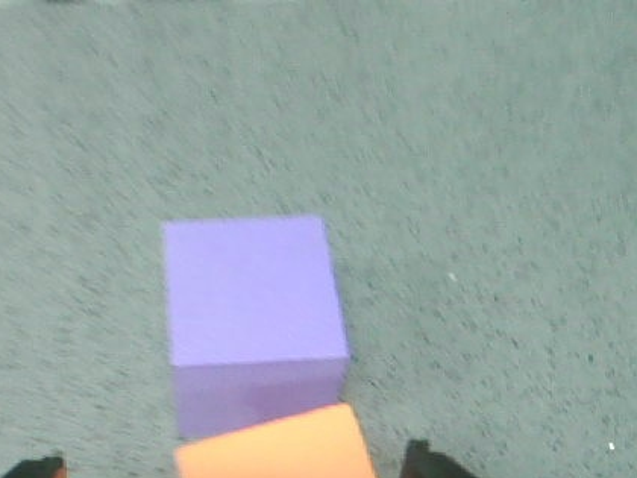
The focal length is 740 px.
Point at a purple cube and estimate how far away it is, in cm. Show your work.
Location: (260, 349)
Endpoints: (168, 331), (342, 316)
Size in pixels = sqrt((342 - 168)**2 + (331 - 316)**2) = 175 px
Real size ~ 6.1 cm
Distance from the camera = focal length * real size / size in pixels = 740 * 6.1 / 175 = 25.8 cm
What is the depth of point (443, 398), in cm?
31.1
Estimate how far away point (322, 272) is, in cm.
26.9
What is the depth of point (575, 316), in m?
0.333
